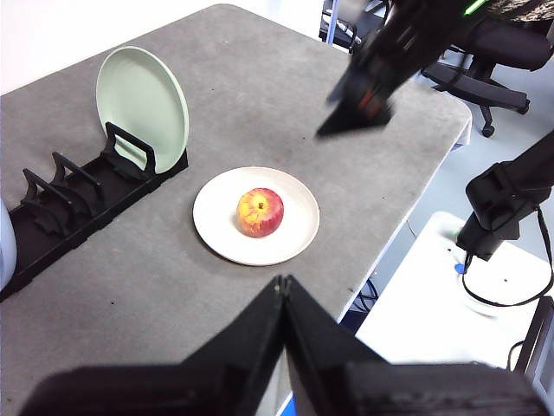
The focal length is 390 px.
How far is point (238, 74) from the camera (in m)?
0.916
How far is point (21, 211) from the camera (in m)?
0.592
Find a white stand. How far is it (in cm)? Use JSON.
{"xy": [467, 287], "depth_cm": 59.7}
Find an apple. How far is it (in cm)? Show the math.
Position in the image: (260, 212)
Edge pixels: (259, 188), (259, 237)
Apparent size = 237 − 188 = 49 px
Physical size ≈ 7.4 cm
Depth = focal length × physical size ÷ apparent size = 390 × 7.4 ÷ 49 = 58.9 cm
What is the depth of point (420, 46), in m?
0.369
